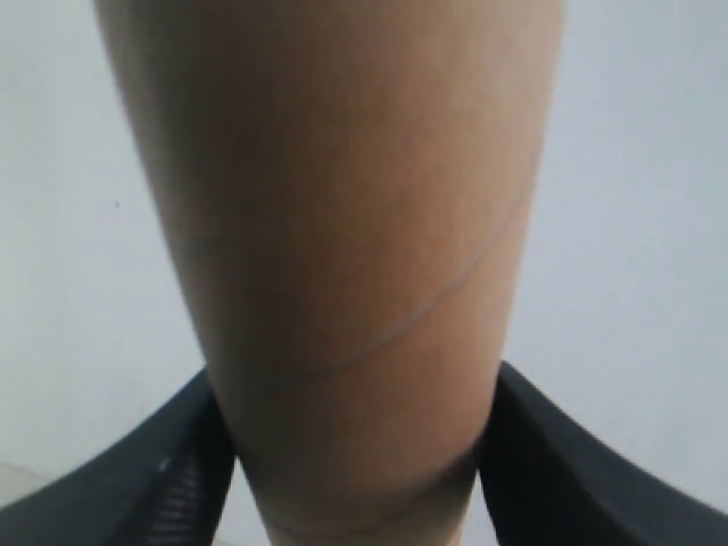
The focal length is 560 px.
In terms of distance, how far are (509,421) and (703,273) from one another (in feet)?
1.350

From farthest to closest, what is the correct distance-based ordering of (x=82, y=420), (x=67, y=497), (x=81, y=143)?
(x=82, y=420) > (x=81, y=143) > (x=67, y=497)

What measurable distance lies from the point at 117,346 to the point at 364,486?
1.729 feet

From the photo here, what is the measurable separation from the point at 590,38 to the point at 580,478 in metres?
0.417

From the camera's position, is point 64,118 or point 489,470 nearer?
point 489,470

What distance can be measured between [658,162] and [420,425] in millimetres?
411

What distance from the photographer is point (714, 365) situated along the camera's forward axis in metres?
0.445

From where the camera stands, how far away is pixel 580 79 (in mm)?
432

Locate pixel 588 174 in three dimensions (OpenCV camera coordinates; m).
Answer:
(0.179, -0.059, 0.447)

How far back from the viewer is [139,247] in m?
0.510

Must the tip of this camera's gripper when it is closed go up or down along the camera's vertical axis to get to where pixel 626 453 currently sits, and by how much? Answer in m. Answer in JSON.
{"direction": "down", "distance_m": 0.142}

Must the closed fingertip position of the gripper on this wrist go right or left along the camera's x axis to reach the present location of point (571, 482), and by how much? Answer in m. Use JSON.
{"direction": "right", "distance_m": 0.029}

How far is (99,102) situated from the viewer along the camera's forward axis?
1.579 ft

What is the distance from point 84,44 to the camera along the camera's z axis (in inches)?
18.43

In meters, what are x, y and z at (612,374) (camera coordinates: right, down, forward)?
(0.212, 0.107, 0.479)

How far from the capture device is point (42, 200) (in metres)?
0.536

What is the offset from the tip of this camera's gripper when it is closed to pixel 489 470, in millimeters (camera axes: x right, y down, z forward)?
(25, 11, -12)

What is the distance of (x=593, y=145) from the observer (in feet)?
1.442

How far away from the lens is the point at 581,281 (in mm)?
476

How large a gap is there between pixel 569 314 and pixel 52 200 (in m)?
0.482

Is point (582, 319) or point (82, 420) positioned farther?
point (82, 420)

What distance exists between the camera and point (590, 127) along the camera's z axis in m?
0.437

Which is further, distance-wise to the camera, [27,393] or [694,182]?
[27,393]

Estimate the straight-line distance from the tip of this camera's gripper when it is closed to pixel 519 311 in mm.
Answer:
401

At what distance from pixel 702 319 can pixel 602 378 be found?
0.092 metres

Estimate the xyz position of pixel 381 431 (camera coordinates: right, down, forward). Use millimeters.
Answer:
(3, 27, 84)

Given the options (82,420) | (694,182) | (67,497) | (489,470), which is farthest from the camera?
(82,420)
